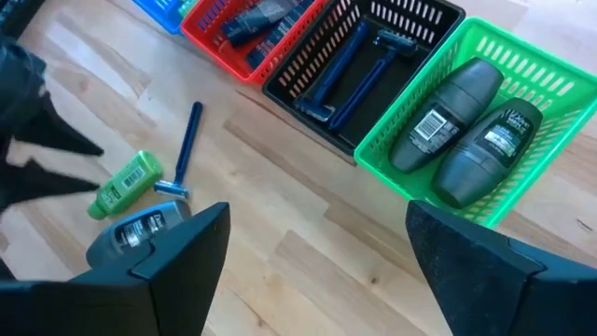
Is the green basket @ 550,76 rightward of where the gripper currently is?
Yes.
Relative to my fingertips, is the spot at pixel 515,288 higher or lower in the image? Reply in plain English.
The spot at pixel 515,288 is lower in the image.
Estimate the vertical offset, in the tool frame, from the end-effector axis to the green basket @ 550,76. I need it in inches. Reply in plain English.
It's 1.6 inches up.
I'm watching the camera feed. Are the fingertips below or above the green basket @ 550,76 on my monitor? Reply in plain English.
In the image, the fingertips are below the green basket @ 550,76.
